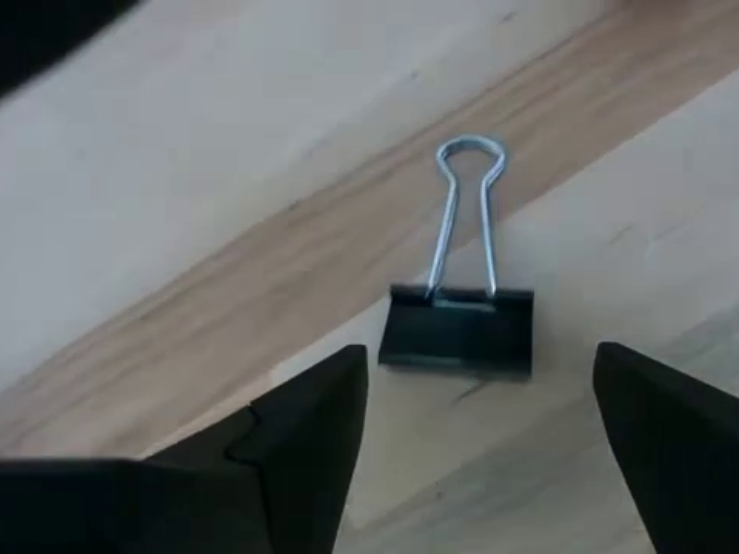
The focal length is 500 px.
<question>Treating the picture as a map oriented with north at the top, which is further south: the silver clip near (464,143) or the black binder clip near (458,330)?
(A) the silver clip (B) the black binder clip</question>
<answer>B</answer>
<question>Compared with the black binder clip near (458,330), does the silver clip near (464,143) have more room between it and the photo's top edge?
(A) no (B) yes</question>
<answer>A</answer>
